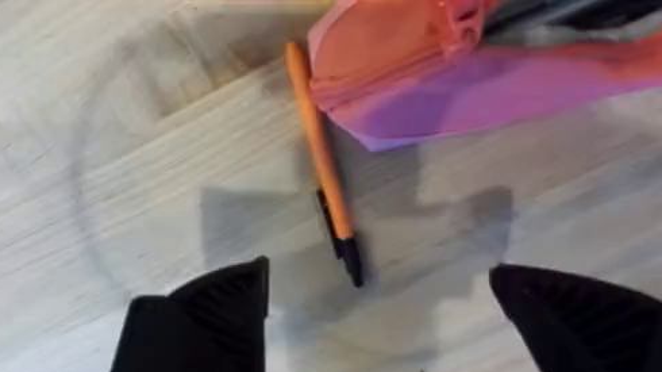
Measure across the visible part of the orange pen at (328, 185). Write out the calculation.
Physical size ≈ 14.6 cm
Endpoints: (289, 44), (356, 286)
Size in the image = √((356 − 289)² + (286 − 44)²) = 251 px
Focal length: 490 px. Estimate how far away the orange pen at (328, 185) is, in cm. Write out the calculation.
Depth = focal length × physical size ÷ size in the image = 490 × 14.6 ÷ 251 = 28.5 cm
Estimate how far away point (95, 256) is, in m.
0.306
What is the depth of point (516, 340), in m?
0.322
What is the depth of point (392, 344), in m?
0.323
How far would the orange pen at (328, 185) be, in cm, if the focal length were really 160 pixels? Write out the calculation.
Depth = focal length × physical size ÷ size in the image = 160 × 14.6 ÷ 251 = 9.3 cm
